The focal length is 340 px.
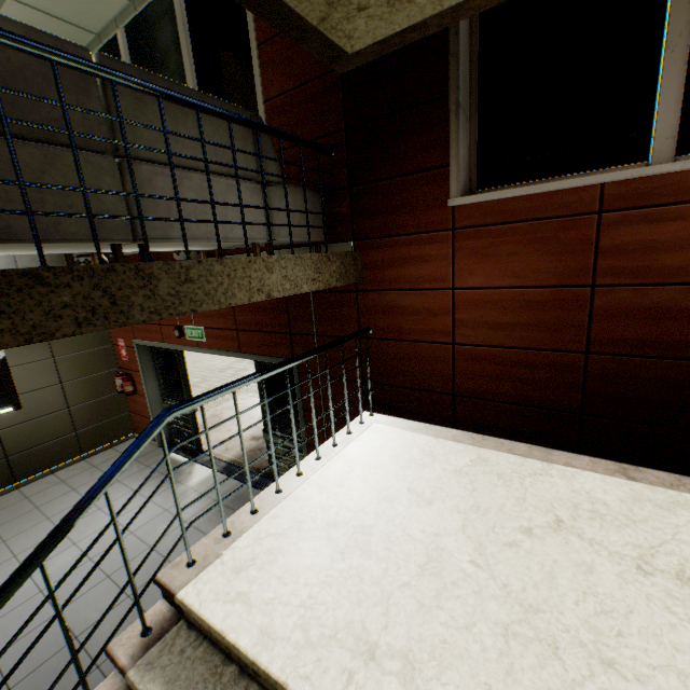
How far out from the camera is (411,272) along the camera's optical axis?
3211mm

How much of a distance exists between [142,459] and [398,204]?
6.63 m

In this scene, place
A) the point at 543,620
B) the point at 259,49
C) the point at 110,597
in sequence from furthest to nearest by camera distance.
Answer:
the point at 110,597 → the point at 259,49 → the point at 543,620

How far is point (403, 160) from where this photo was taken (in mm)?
3002

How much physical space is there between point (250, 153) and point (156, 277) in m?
1.34

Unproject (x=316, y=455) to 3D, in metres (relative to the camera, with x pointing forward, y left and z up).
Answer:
(3.10, 0.26, -0.99)

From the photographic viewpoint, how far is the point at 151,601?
376 cm

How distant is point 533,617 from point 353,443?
6.09 ft

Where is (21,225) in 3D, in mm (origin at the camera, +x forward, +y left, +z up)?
(1604, 1507, 554)

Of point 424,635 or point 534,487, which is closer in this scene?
point 424,635

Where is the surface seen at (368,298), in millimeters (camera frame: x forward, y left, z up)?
(3533, -237, 480)

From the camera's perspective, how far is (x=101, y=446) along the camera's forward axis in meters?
7.09

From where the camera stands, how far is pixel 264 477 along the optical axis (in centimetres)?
580

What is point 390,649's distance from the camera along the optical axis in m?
1.52

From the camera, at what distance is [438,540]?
81.8 inches

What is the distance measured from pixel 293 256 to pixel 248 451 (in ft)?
16.6

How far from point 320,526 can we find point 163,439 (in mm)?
1142

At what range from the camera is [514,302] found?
110 inches

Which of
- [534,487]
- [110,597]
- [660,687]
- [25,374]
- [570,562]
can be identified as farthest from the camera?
[25,374]

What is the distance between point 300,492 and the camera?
8.60 ft

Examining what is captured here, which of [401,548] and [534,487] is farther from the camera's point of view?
[534,487]

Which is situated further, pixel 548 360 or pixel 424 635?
pixel 548 360

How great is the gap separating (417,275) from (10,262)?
6007 mm
